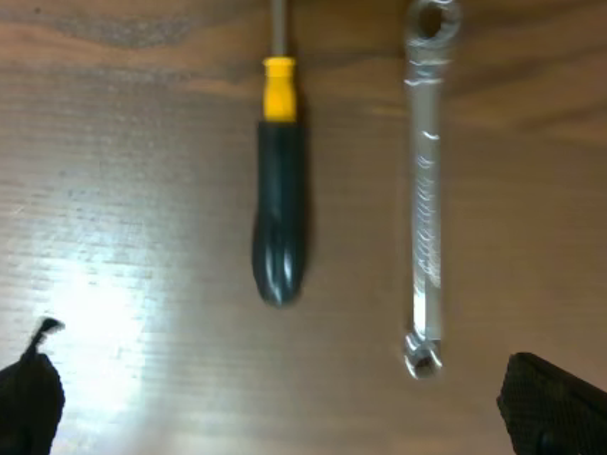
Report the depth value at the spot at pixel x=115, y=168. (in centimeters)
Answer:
18.7 centimeters from the camera.
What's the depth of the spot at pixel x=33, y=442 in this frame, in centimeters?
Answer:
Looks like 8.4 centimeters.
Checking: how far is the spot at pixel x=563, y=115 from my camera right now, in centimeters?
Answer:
I'd say 19.9 centimeters.
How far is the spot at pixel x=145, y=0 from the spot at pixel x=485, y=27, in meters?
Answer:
About 0.133 meters apart.
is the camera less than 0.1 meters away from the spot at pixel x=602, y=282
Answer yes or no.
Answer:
no
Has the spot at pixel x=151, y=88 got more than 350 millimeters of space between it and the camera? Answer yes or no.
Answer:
no
